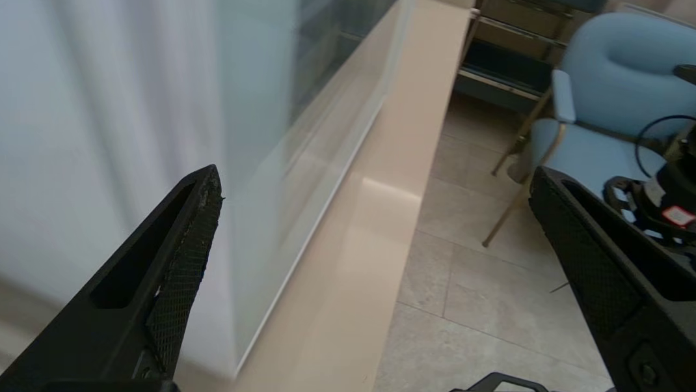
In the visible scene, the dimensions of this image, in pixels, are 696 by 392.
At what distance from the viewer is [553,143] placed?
1.37 metres

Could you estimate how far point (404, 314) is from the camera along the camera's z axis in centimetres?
146.4

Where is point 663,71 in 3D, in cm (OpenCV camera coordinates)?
(112.8, -44.4, 152.2)

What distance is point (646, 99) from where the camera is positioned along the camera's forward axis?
156.3 cm

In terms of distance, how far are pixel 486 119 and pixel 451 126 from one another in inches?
10.65

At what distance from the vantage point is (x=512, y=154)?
214.9 cm

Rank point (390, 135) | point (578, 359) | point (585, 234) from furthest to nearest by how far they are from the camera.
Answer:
point (578, 359) → point (390, 135) → point (585, 234)

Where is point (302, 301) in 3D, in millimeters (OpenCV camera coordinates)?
(-38, 86, 347)

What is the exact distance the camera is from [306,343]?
32.3cm

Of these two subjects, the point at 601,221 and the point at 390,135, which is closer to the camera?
the point at 601,221

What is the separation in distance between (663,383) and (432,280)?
5.127ft

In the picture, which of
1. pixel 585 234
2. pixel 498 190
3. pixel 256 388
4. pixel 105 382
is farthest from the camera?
pixel 498 190

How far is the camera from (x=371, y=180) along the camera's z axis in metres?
0.46

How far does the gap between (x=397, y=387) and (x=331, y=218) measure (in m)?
1.06

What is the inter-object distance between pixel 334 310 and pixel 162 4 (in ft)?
0.94

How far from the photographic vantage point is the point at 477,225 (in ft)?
6.03

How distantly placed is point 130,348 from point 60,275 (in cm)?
22.3

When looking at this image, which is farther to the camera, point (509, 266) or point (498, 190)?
point (498, 190)

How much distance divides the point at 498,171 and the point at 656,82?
29.24 inches

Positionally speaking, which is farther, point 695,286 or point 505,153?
point 505,153

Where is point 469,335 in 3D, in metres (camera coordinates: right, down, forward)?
(0.423, 0.481, 1.475)

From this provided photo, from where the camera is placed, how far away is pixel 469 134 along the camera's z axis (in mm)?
2262

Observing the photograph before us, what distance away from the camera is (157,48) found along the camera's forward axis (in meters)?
0.11
